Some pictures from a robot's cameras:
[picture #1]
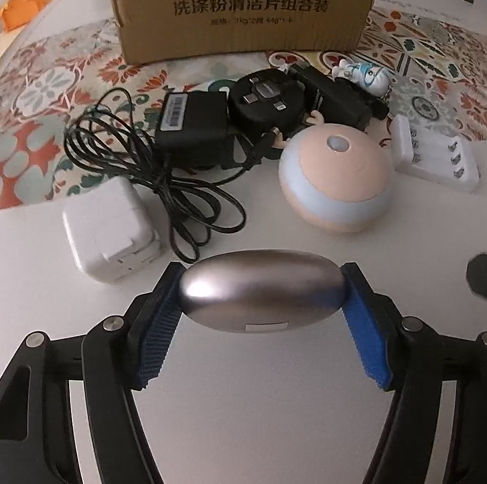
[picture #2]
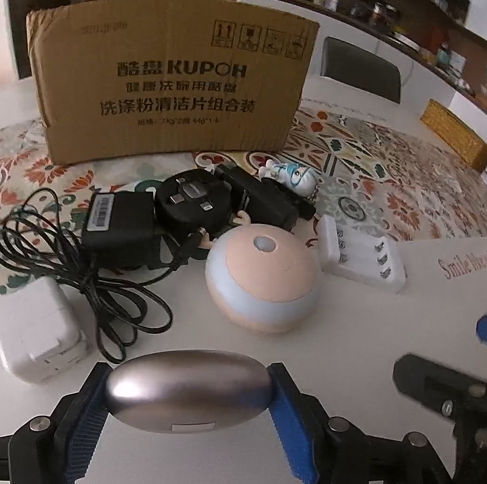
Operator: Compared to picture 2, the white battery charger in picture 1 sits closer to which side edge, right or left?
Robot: right
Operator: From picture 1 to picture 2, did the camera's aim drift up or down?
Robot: up
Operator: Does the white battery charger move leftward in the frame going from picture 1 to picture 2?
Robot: yes
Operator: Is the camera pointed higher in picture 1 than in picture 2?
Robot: no
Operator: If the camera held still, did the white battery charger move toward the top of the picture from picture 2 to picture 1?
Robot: yes
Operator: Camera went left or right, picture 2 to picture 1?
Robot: left
